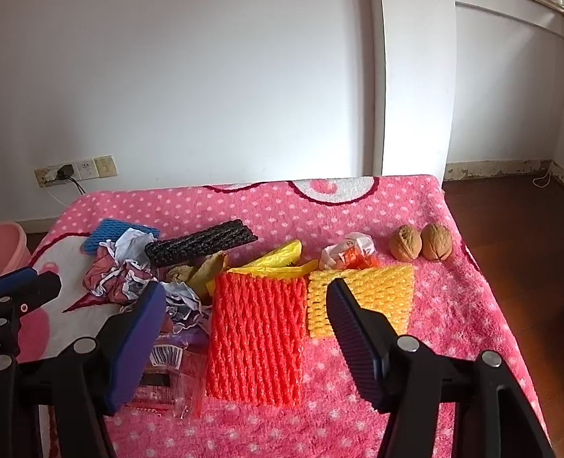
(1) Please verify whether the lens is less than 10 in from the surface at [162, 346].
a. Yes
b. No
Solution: a. Yes
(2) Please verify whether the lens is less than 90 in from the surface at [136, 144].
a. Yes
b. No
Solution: a. Yes
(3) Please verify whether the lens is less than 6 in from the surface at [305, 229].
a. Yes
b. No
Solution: b. No
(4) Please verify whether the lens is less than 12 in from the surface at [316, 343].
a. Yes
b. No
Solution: a. Yes
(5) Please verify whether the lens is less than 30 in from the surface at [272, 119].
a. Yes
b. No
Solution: b. No
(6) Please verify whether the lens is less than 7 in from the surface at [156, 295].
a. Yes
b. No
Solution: a. Yes
